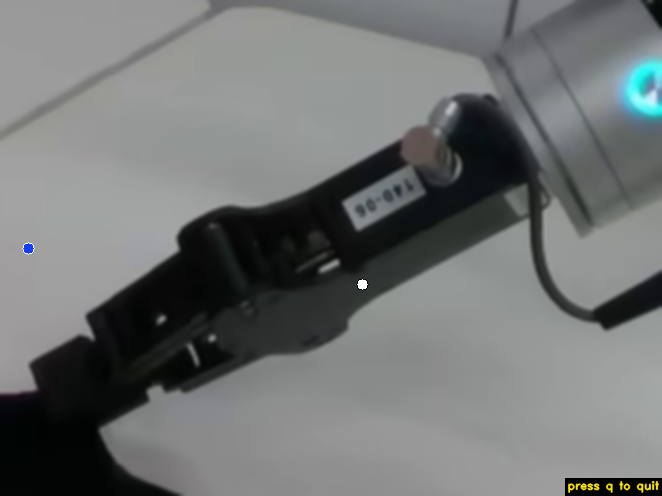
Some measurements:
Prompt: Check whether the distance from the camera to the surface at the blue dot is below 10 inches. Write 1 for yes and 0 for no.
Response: 0

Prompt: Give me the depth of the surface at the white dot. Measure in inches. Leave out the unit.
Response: 16

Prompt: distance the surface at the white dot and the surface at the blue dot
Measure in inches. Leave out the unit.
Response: 7

